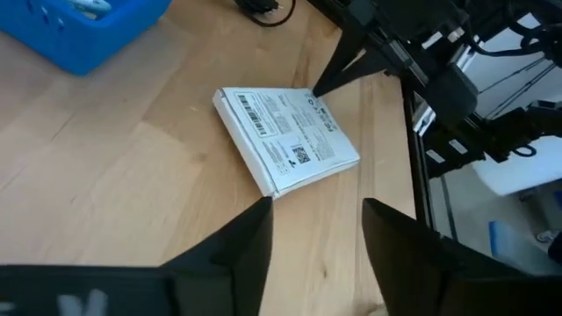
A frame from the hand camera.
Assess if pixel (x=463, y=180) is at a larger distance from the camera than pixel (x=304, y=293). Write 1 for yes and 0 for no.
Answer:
1
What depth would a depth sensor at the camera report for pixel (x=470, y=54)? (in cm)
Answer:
39.8 cm.
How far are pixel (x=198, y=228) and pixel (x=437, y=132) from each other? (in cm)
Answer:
49.8 cm.
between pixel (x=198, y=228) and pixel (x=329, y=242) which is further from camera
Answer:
Pixel (x=329, y=242).
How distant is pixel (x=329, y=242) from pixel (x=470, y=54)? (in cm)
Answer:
35.8 cm.
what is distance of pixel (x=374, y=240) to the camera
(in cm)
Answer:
9.1 cm.
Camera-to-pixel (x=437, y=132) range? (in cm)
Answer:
52.5 cm.
